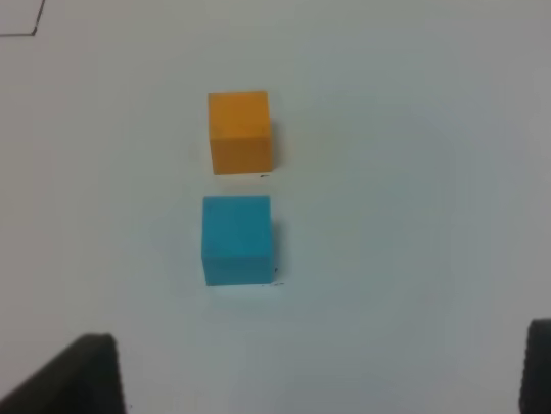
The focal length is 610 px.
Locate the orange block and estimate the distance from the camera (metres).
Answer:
[239, 131], 0.407 metres

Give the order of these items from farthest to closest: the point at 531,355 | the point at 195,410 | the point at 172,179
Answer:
1. the point at 172,179
2. the point at 195,410
3. the point at 531,355

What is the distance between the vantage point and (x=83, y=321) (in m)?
0.372

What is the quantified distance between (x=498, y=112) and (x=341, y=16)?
6.55 inches

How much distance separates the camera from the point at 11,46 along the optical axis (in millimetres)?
529

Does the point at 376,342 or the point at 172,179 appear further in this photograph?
the point at 172,179

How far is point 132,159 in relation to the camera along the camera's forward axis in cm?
44.9

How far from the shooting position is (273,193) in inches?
16.84

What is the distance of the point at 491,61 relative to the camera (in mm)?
507

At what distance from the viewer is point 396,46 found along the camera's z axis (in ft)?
1.711

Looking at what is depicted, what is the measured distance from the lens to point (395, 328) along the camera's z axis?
1.194ft

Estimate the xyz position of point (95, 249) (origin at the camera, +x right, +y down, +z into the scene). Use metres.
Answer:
(-0.116, 0.028, 0.402)

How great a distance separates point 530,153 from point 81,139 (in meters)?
0.329

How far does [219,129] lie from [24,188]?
14.4cm

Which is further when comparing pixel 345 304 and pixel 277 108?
pixel 277 108

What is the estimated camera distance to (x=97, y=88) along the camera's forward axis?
49.5 centimetres

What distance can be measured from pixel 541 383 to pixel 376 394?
0.794 ft

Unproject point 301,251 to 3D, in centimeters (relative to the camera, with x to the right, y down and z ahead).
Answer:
(1.7, 2.9, 39.8)
